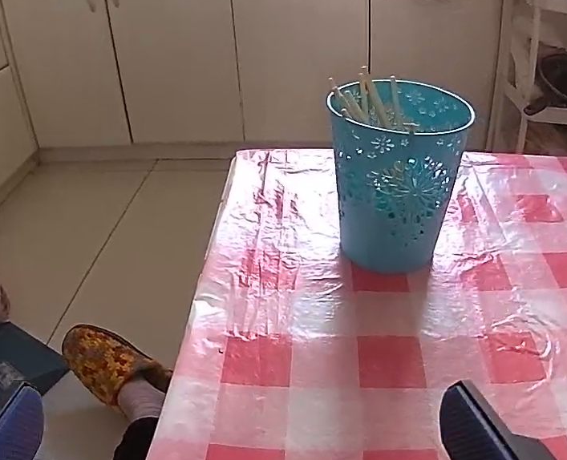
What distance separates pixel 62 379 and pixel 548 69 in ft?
4.553

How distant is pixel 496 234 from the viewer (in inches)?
20.79

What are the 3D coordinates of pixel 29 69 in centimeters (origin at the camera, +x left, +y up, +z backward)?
(81.0, 53.1, -138.7)

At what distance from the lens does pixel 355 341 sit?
0.412 meters

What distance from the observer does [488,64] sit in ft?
4.129

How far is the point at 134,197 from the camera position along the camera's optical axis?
1423mm

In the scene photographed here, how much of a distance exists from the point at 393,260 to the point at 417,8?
98.4 cm

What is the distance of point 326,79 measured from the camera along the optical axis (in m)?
1.352

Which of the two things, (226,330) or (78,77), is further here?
(78,77)

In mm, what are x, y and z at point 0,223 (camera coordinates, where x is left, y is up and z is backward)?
(870, 27, -1349)

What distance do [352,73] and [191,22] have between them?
472 mm

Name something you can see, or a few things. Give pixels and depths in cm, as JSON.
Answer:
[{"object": "pink-and-white checked cloth", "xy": [402, 382], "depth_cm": 37.4}, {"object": "turquoise perforated cup", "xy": [398, 183], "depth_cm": 41.3}]

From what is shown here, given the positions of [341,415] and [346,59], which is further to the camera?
[346,59]

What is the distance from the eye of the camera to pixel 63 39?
132.3 cm

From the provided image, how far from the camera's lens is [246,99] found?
1.412m

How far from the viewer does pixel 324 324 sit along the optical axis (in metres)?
0.429

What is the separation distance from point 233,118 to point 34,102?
0.683 meters

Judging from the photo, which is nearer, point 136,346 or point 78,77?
point 136,346
